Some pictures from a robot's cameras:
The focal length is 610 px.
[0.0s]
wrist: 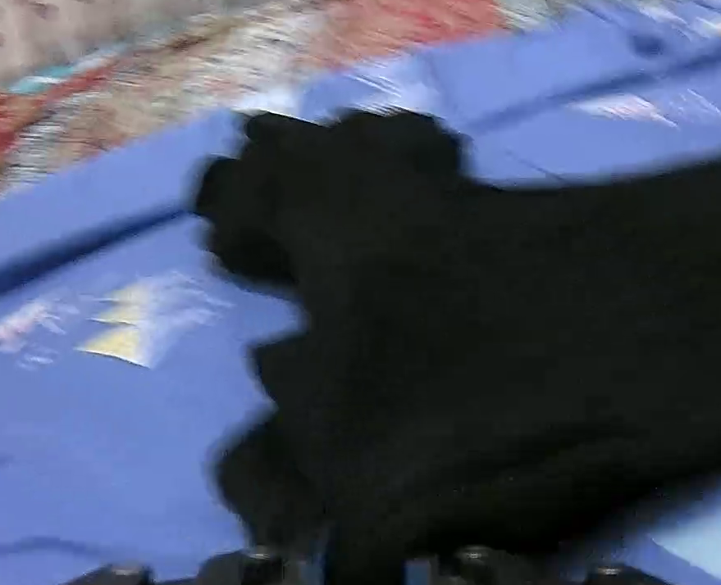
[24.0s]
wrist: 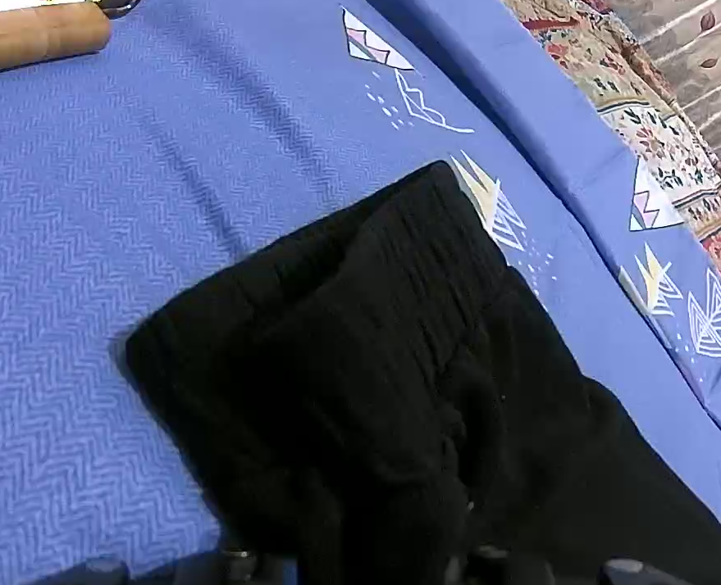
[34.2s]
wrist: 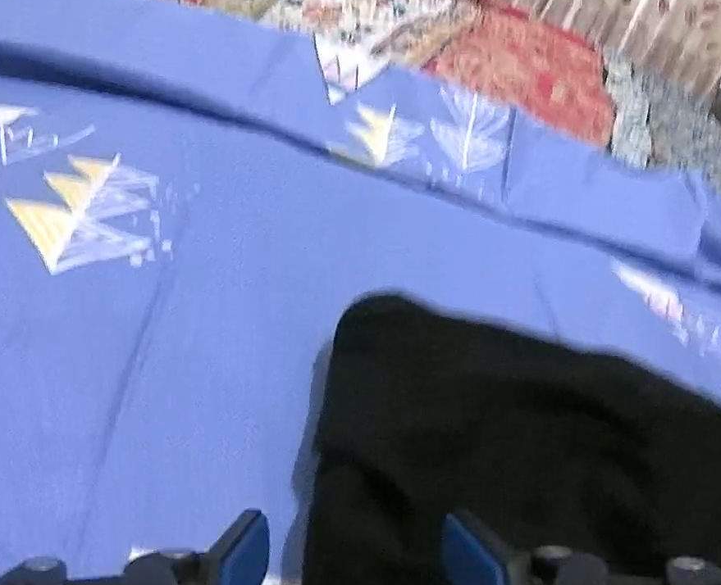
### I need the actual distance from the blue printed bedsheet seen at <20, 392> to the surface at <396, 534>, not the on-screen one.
16.1 centimetres

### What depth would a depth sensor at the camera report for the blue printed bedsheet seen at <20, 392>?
22.1 centimetres

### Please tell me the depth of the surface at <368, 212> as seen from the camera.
47.2 centimetres

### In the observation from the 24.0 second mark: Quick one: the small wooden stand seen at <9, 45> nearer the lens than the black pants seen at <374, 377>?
No

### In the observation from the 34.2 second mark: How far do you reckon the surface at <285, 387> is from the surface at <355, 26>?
49.0 centimetres

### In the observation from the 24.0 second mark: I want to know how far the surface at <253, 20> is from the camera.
29.7 centimetres

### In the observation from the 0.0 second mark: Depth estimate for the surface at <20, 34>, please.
119.9 centimetres

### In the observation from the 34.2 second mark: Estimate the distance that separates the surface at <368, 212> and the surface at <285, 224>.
8.5 centimetres

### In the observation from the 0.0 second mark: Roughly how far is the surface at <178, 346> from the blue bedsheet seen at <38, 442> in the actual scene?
11.3 centimetres

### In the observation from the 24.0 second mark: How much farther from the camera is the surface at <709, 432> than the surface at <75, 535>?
40.9 centimetres

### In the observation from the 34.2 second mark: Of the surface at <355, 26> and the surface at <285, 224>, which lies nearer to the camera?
The surface at <285, 224>

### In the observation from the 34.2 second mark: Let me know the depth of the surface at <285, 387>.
28.3 centimetres

